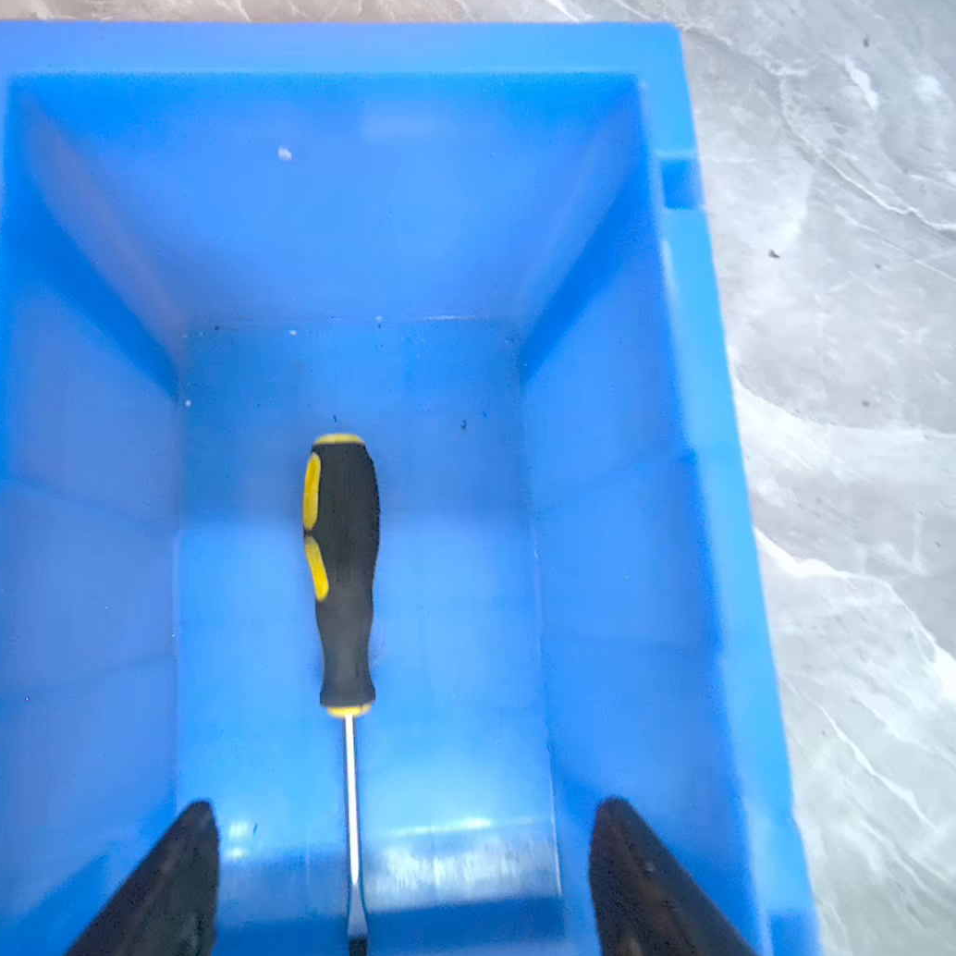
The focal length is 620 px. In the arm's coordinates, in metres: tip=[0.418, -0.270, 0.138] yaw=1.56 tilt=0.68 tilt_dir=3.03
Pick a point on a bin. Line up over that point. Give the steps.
Bin: at (279, 236)
Going straight down, the gripper lands at: (380, 723)
Error right in the picture ≈ -0.032 m
Error up in the picture ≈ 0.134 m
Picture right, in the arm's axes = (cos(yaw), sin(yaw)) = (cos(1.56), sin(1.56)) = (0.011, 1.000)
Picture up, in the arm's axes = (-sin(yaw), cos(yaw)) = (-1.000, 0.011)
Move = error right × picture right + error up × picture up = -0.032 × (0.011, 1.000) + 0.134 × (-1.000, 0.011) = (-0.134, -0.031) m
New position = tip + move = (0.418, -0.270) + (-0.134, -0.031) = (0.284, -0.301) m
Distance to move = √((-0.134)² + (-0.031)²) = 0.138 m
Lined up before moving (within 0.02 m)? 0.138 ≥ 0.02, so no
